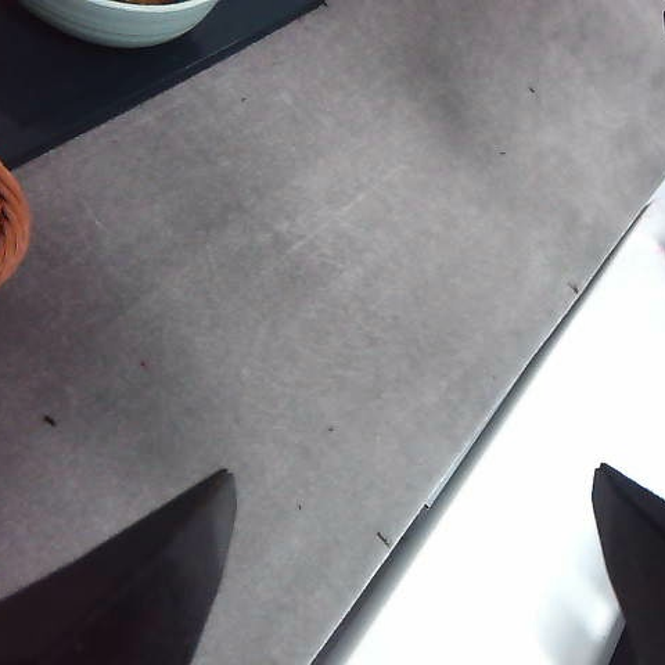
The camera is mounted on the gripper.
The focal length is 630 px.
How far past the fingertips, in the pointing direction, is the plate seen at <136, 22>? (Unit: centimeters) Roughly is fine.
approx. 21 cm
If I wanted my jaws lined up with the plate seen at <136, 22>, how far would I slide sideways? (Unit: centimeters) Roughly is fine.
left 13 cm
